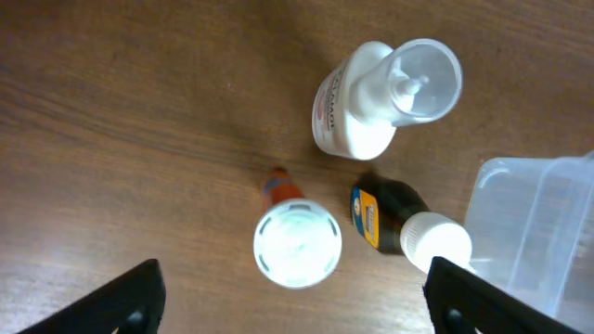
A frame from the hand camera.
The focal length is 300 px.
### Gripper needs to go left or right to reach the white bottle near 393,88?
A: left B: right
B

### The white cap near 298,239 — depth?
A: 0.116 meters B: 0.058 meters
A

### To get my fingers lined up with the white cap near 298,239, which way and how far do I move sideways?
0.001 meters right

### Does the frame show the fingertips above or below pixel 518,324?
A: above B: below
A

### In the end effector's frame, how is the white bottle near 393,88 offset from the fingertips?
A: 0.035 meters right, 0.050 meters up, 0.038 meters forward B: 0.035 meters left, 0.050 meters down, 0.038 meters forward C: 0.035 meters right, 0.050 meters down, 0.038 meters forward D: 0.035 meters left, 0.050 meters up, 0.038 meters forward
A

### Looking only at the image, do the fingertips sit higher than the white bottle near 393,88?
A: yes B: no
B

